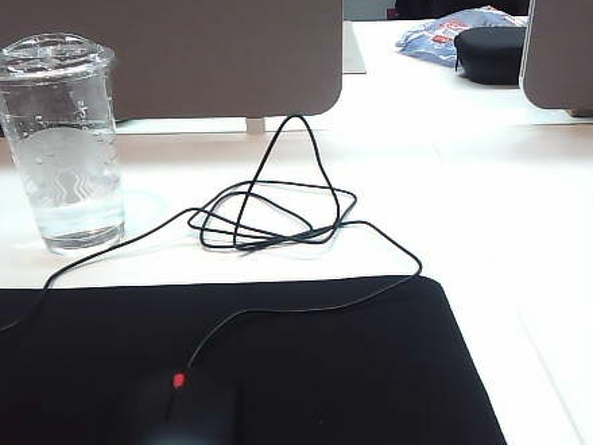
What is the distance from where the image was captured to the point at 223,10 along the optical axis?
65.1 cm

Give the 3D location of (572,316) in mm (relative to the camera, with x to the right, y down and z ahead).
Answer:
(174, 59, 390)

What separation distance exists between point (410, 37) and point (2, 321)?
0.896m

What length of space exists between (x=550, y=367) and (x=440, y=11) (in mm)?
3137

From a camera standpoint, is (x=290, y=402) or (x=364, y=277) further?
(x=364, y=277)

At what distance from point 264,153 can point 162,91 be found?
0.142 meters

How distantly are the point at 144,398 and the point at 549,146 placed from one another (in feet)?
1.724

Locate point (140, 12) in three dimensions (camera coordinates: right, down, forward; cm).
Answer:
(-16.5, -22.1, 65.4)

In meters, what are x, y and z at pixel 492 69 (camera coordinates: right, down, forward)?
(0.273, -0.213, 0.869)

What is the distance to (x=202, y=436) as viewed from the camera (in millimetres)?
264

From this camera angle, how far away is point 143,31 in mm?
664

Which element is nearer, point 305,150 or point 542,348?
point 542,348

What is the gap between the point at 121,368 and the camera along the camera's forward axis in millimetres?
349

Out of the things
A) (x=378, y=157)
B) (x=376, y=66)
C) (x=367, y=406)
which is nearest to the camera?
(x=367, y=406)

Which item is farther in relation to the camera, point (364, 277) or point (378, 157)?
point (378, 157)

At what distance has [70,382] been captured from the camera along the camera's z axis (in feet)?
1.110

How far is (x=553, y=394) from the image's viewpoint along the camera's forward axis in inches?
12.93

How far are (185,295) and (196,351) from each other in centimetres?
6.5

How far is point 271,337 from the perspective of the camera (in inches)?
14.60

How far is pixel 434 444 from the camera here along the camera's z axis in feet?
0.971

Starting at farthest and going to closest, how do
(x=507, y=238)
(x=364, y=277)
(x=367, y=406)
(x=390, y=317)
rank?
(x=507, y=238) → (x=364, y=277) → (x=390, y=317) → (x=367, y=406)

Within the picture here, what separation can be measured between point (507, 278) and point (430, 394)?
0.140m

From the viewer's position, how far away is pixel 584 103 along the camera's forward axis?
0.702 meters
